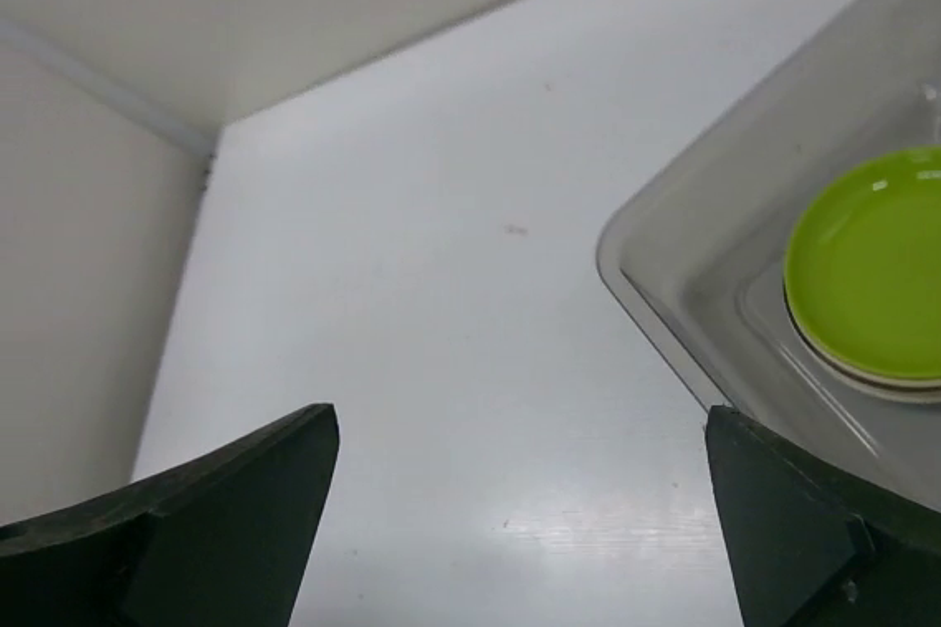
Measured left/right from the fingertips, the lime green plate @ column 920, row 268 sits 23.8 cm right.
In the gripper's forward direction, the gap from the tips to the lime green plate @ column 920, row 268 measures 21.0 cm.
